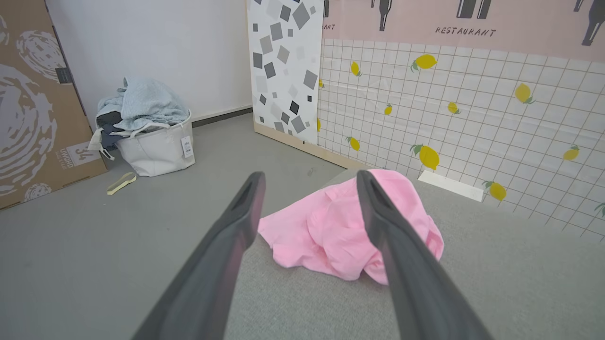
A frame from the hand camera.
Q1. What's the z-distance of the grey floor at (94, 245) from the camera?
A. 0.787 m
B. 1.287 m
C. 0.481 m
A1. A

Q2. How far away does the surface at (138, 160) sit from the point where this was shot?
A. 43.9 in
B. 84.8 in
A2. A

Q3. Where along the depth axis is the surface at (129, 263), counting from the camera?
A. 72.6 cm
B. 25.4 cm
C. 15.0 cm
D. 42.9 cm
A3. A

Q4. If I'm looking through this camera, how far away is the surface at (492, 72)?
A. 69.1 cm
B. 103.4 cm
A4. A

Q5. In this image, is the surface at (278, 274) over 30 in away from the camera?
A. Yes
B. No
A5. B

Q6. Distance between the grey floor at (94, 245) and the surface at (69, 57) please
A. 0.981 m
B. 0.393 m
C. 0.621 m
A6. A

